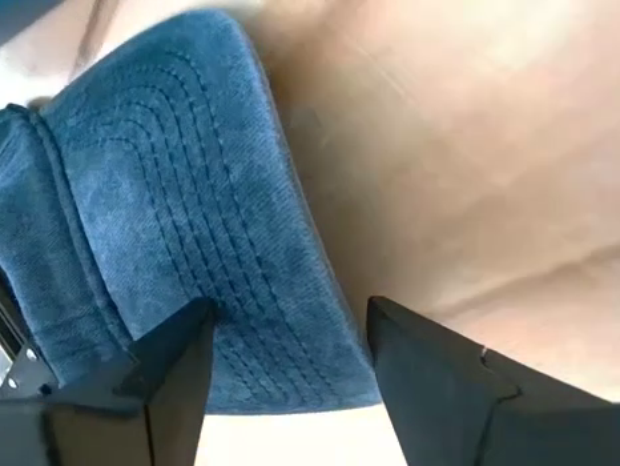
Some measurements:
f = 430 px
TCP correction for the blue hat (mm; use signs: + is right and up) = -45, 29
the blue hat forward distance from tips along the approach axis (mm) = 17
